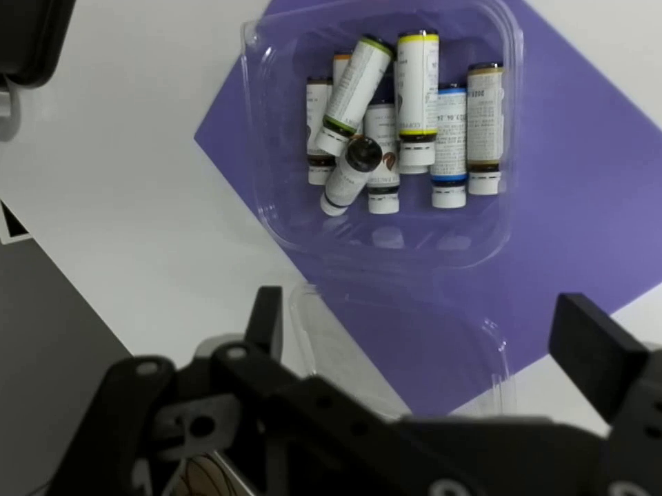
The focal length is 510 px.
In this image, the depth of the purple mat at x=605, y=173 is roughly 29.8 cm.
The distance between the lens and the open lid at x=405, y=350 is 40.5 cm.
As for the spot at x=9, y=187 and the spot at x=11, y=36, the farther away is the spot at x=9, y=187.
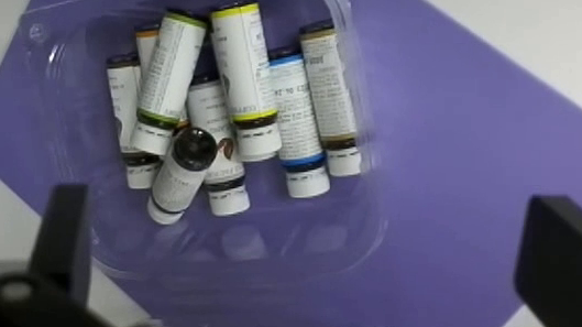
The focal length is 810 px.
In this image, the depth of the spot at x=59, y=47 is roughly 48.7 cm.
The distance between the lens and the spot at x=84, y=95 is 49.0 cm.
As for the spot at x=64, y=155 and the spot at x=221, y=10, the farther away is the spot at x=64, y=155.
